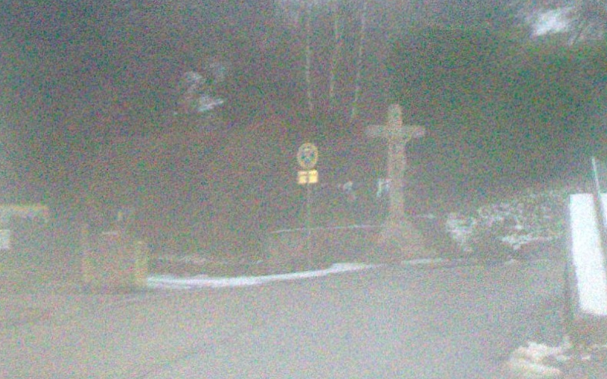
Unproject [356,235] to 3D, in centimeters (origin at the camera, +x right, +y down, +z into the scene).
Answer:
(128, 109, 6393)

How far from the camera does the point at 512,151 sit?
67.4m

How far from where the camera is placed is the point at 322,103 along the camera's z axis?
2642 inches

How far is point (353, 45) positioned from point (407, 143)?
1229 centimetres

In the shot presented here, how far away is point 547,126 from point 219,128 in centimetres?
980

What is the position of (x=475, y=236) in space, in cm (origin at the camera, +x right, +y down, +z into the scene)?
(415, 115, 6476)

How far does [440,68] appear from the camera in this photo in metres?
67.0

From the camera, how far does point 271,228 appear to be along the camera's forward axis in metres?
69.1

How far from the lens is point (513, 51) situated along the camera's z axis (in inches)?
2681

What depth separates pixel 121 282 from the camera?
184ft

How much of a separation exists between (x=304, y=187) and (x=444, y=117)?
5170mm

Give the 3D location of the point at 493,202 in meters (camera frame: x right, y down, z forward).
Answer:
(4.71, 0.32, 66.26)

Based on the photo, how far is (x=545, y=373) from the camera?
23.1 metres

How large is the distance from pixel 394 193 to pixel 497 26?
5554 mm

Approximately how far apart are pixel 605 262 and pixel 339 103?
128ft

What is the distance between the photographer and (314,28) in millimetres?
79727

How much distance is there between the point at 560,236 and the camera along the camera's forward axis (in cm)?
6588
